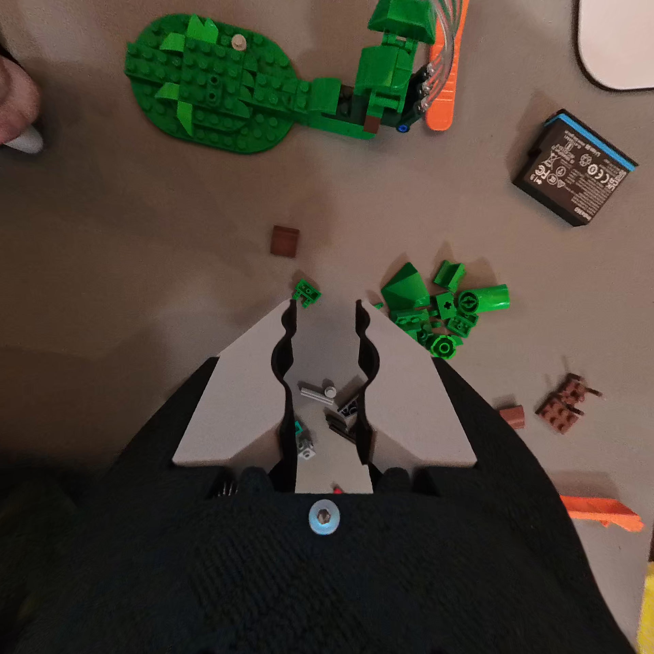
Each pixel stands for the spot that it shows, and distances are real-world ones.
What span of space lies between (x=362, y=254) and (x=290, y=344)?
0.095 meters

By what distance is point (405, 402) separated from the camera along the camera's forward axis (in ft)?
0.255

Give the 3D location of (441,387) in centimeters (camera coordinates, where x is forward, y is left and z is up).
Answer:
(8.2, -3.4, -1.8)

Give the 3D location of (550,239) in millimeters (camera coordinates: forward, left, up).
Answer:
(176, -144, 56)

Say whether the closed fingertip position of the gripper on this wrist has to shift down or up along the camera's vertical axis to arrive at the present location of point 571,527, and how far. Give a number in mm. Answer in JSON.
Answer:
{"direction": "down", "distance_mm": 52}

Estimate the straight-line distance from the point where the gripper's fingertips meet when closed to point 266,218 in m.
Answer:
0.069

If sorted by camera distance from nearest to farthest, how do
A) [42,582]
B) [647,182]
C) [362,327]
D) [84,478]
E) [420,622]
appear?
1. [420,622]
2. [362,327]
3. [42,582]
4. [647,182]
5. [84,478]

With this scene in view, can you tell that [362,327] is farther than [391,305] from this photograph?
No

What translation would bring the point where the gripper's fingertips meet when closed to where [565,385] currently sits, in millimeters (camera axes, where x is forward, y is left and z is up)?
(33, -162, -53)

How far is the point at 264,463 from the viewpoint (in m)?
0.071

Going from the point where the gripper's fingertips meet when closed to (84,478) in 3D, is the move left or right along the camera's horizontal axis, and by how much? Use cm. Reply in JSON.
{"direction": "left", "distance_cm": 17.1}

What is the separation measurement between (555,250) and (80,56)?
310mm

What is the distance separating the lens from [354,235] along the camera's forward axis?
175 mm

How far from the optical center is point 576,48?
162mm

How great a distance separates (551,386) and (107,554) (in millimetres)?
240

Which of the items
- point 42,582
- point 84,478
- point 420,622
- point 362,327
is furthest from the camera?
point 84,478

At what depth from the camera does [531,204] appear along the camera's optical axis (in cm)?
17.4

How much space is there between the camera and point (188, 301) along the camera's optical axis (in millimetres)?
179

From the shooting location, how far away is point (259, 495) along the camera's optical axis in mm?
56

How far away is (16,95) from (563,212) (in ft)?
0.981

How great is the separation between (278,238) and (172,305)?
3.25 inches

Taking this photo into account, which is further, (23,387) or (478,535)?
(23,387)

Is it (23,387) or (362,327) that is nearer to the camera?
(362,327)

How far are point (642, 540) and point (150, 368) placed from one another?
0.380 m

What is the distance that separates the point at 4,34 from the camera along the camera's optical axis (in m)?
0.157

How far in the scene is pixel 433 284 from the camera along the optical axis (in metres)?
0.180

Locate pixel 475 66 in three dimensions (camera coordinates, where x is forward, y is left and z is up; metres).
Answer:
(0.163, -0.088, 0.154)
